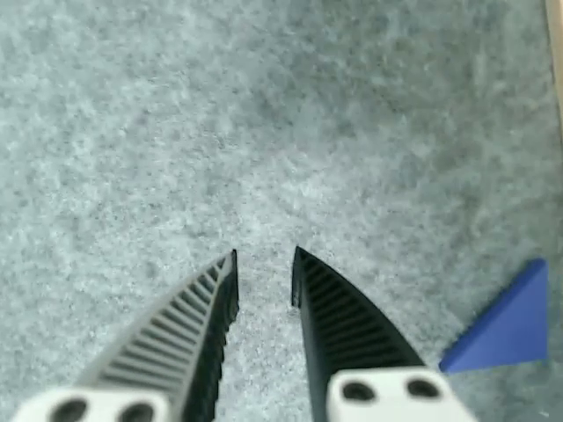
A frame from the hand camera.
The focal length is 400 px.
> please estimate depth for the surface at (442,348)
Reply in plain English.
The distance from the camera to the surface at (442,348) is 0.214 metres.
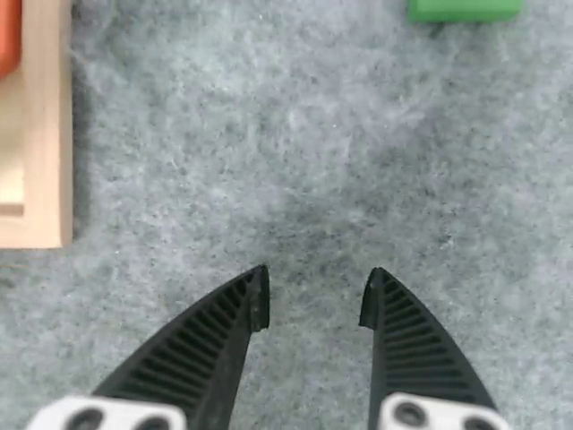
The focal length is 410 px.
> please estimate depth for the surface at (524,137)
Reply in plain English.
The distance from the camera to the surface at (524,137) is 0.149 metres.
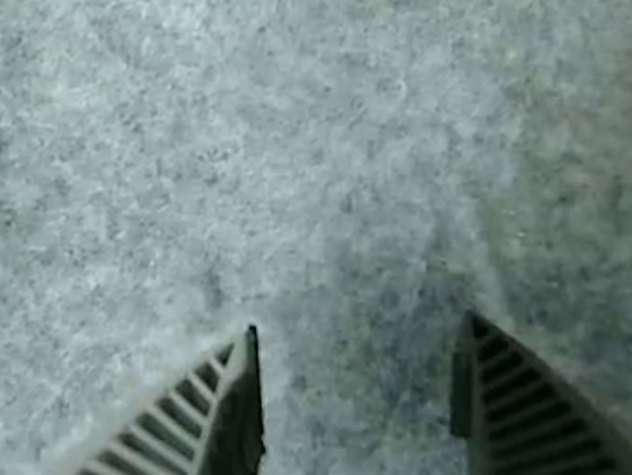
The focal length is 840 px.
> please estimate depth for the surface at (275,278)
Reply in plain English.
The distance from the camera to the surface at (275,278) is 0.156 metres.
